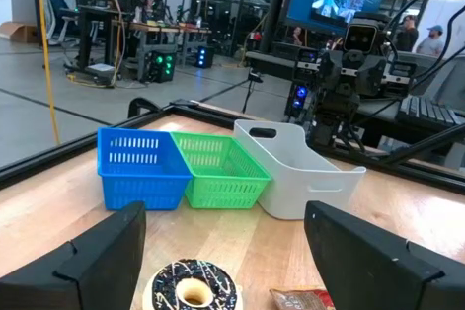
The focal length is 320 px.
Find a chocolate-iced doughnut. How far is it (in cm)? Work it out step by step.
Pixel: (191, 297)
Edge pixels: (143, 295), (240, 295)
Apparent span = 240 − 143 = 97 px
Physical span ≈ 7.9 cm
Distance from the camera = focal length × physical span ÷ apparent span = 320 × 7.9 ÷ 97 = 26.1 cm
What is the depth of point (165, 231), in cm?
37.4
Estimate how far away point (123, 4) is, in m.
4.427
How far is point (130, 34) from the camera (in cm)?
481.7
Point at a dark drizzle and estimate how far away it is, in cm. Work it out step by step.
Pixel: (199, 271)
Edge pixels: (152, 288), (236, 298)
Apparent span = √((236 − 152)² + (298 − 288)²) = 85 px
Physical span ≈ 6.9 cm
Distance from the camera = focal length × physical span ÷ apparent span = 320 × 6.9 ÷ 85 = 26.0 cm
